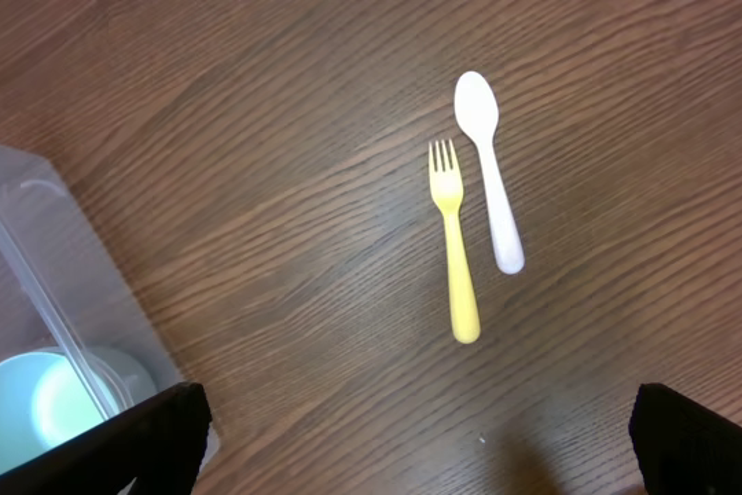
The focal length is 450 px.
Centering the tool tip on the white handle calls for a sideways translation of 7 cm to the right.
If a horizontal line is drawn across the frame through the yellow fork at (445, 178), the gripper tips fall below it.
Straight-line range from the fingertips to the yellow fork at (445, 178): 28 cm.
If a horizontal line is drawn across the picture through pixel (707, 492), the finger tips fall above it.
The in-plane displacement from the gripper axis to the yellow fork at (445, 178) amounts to 2 cm to the right and 3 cm down.
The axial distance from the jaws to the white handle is 25 cm.
